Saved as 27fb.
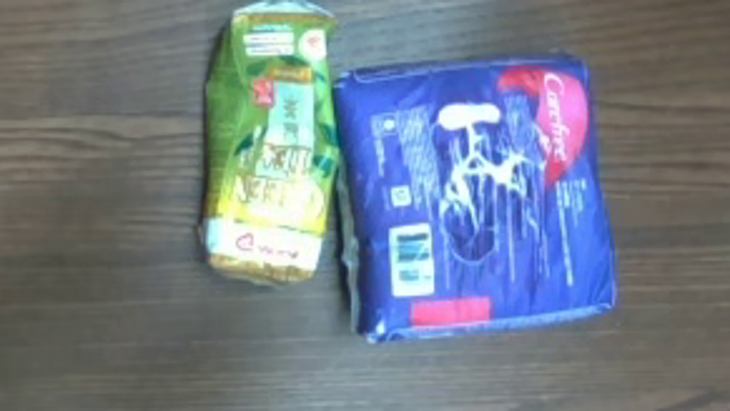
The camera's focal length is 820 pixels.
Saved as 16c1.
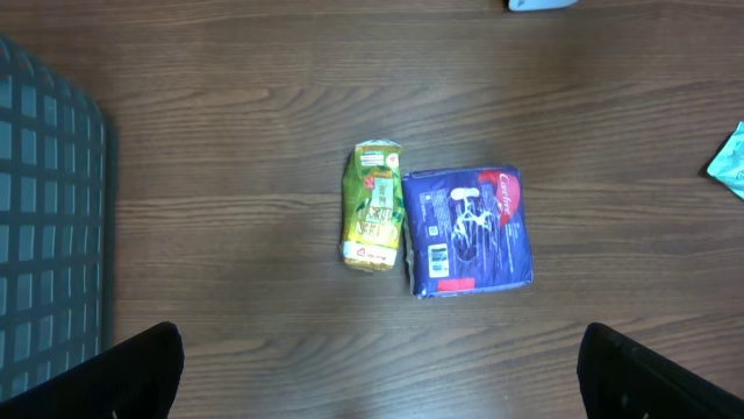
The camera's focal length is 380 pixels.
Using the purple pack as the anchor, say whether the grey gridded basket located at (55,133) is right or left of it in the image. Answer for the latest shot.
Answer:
left
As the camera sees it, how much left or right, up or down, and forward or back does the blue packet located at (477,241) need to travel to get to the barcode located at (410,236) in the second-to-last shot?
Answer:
1.2 inches to the left, 0.1 inches up, 0.1 inches forward
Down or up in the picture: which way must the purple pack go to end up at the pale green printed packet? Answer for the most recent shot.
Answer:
up
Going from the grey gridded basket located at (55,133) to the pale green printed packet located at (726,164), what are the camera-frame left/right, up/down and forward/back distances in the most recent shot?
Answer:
27.7 inches to the right, 0.4 inches down, 5.1 inches forward
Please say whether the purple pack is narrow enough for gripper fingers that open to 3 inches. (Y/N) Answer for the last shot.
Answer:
N
